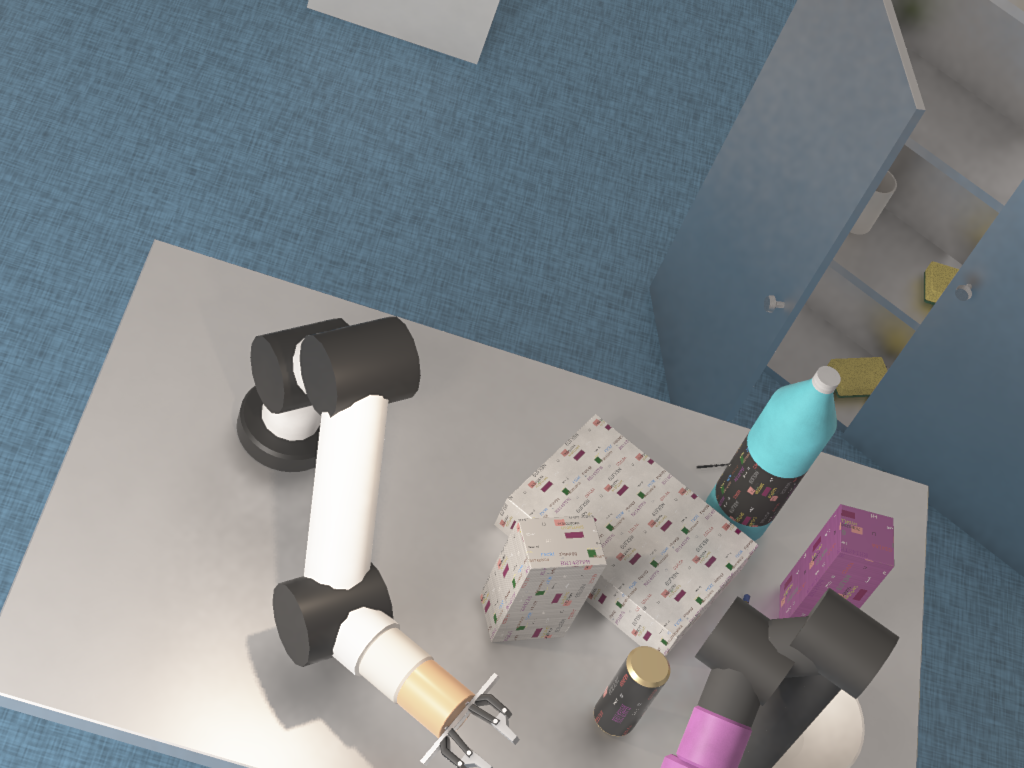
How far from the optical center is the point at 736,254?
126.28 inches

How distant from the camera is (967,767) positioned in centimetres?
316.1

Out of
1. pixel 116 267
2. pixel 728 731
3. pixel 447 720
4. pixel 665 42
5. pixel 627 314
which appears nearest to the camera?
pixel 728 731

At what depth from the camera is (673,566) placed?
2.36 meters

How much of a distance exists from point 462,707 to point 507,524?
1.186ft

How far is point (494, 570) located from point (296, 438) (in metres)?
0.30

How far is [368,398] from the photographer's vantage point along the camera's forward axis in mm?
2120

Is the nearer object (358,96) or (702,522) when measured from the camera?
(702,522)

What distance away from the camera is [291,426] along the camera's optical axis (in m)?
2.33

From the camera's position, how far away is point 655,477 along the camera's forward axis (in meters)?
2.43

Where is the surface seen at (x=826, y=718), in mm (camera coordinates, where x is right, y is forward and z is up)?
(386, 2338, -411)

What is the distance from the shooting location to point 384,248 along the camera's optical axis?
349.2 centimetres

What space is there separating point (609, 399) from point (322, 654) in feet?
2.10

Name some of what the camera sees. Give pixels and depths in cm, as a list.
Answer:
- can (632, 690): 217.9 cm
- box (638, 533): 237.4 cm

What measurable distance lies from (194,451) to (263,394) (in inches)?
5.03

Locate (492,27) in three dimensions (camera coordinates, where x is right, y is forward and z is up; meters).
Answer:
(-0.040, 3.932, 0.736)

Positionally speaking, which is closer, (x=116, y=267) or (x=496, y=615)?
(x=496, y=615)

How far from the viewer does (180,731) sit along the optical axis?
2.12 meters
